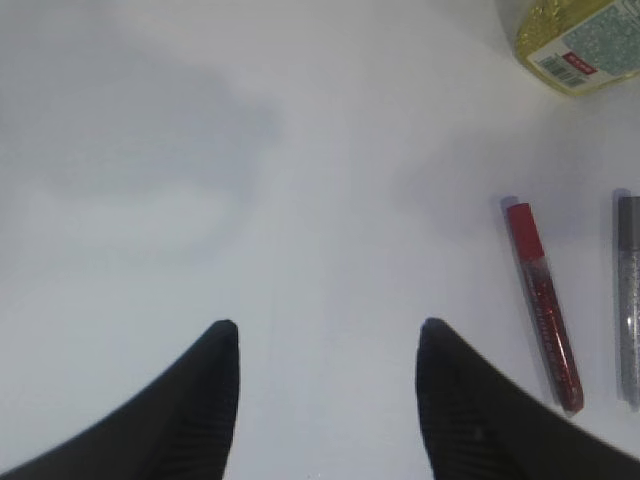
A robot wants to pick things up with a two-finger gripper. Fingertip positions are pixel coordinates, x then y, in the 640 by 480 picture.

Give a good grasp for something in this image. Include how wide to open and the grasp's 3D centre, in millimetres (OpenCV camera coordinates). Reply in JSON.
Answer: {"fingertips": [[511, 316], [568, 298]], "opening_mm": 37, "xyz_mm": [131, 50, 295]}

